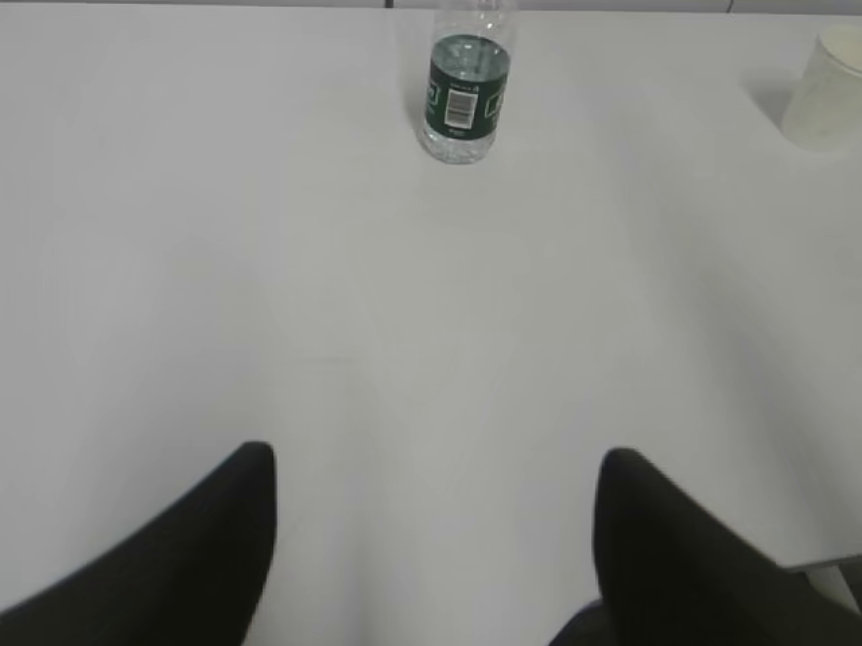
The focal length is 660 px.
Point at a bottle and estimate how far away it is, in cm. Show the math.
Position in the image: (474, 30)
Opposite edges: (430, 75), (504, 84)
Span in the image = sqrt((504 - 430)^2 + (84 - 75)^2) = 75 px
Physical span: about 5.4 cm
Depth = focal length * physical span / span in the image = 660 * 5.4 / 75 = 47.5 cm
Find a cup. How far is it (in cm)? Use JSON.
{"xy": [824, 111], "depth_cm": 55.7}
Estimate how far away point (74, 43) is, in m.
0.616
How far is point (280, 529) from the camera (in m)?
0.339
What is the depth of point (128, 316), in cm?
41.8
